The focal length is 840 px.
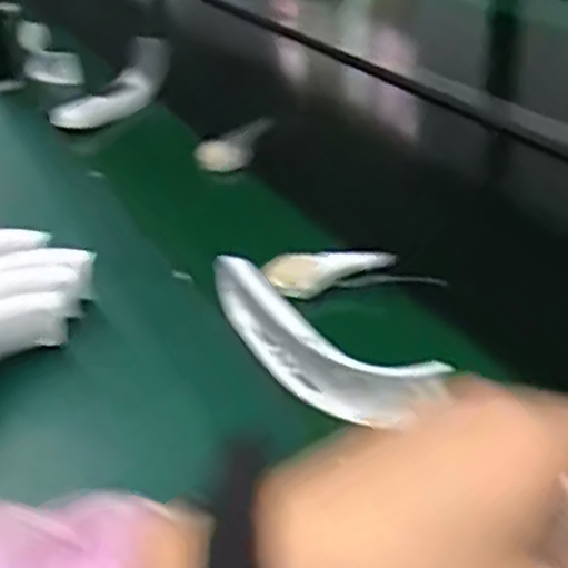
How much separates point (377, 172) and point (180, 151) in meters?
0.271

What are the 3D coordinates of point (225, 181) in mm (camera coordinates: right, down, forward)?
(-61, -105, 861)

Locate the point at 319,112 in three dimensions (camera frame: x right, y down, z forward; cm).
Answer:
(3.7, -17.9, 87.1)

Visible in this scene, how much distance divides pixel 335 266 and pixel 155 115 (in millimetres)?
503

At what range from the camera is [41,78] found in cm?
113.3

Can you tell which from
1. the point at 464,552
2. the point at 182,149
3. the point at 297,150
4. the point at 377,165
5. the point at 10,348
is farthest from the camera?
the point at 182,149

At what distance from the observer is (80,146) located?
1001 mm

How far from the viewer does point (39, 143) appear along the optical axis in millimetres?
1196

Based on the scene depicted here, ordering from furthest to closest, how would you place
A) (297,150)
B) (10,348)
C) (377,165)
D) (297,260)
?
(377,165), (297,150), (297,260), (10,348)

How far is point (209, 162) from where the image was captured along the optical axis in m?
0.856

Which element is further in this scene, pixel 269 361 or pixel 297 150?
pixel 297 150

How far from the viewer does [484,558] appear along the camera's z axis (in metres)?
0.230

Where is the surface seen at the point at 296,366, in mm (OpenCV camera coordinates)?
(8, 55, 564)

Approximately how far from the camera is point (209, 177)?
85.0cm

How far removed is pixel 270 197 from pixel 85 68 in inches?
15.65

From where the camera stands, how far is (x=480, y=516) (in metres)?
0.228

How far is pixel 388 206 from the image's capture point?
1037 millimetres

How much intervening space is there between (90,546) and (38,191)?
42.90 inches

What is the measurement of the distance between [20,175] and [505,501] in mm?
1116

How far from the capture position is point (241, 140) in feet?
2.823

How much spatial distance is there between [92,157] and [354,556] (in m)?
0.866

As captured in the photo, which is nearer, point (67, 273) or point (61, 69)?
point (67, 273)
